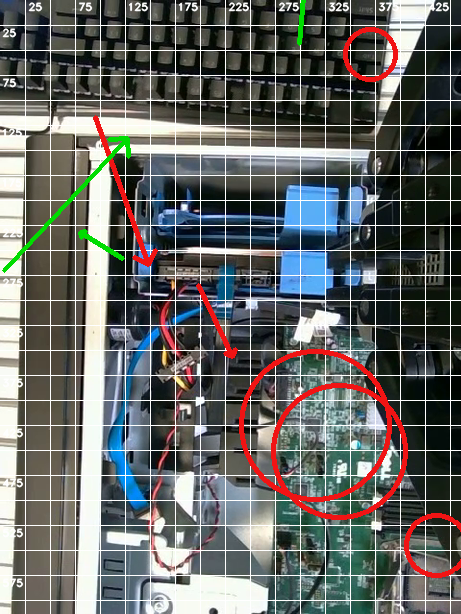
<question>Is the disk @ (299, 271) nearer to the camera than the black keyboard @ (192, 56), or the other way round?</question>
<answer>The disk</answer>
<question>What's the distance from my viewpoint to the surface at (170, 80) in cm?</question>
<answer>About 31.6 cm</answer>
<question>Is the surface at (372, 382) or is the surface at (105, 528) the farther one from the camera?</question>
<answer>The surface at (105, 528)</answer>
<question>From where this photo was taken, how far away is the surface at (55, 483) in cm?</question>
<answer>About 18.5 cm</answer>
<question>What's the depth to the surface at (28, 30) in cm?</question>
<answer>About 32.6 cm</answer>
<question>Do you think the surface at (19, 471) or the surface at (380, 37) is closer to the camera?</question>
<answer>The surface at (19, 471)</answer>
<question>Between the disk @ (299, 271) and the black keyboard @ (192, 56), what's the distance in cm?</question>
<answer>About 24.0 cm</answer>
